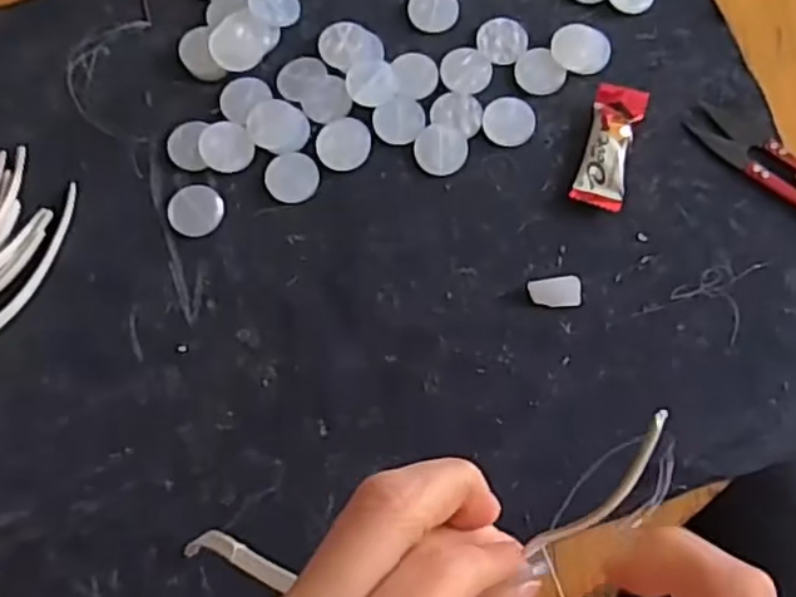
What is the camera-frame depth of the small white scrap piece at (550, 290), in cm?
36.2
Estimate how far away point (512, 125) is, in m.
0.388
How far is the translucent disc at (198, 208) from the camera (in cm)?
37.9
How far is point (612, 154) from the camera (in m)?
0.377
